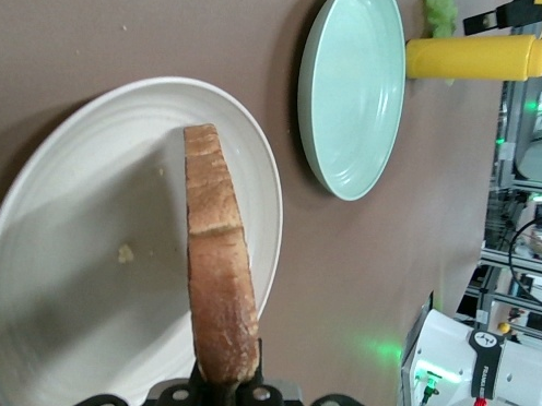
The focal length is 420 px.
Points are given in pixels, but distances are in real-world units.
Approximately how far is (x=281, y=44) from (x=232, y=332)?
0.252 metres

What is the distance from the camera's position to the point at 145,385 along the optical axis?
24.5cm

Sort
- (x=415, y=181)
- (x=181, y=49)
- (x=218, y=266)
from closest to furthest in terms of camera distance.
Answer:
(x=218, y=266), (x=181, y=49), (x=415, y=181)

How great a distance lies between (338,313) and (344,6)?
0.331m

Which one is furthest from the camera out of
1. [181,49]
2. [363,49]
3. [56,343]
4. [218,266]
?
[363,49]

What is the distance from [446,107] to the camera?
74.6cm

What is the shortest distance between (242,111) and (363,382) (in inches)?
20.42

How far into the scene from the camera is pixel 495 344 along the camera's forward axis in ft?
2.576

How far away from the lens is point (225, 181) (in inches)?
6.35

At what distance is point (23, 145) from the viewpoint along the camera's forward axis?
0.583 feet

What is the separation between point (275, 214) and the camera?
311 millimetres

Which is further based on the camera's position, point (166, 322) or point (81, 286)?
point (166, 322)

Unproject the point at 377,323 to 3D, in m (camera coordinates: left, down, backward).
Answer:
(-0.158, 0.180, -0.635)

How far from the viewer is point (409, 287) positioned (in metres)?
0.751

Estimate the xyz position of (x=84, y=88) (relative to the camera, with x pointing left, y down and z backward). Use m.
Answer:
(0.088, -0.054, -0.196)

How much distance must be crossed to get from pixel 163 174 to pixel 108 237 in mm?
47

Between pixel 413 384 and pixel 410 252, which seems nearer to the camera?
pixel 410 252

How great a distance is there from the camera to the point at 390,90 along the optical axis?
18.43 inches

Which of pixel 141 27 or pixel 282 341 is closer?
pixel 141 27

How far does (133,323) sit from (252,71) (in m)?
0.183

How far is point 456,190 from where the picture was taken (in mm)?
949

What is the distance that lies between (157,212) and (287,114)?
0.488ft

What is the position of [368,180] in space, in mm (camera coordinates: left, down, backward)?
(-102, -23, -445)
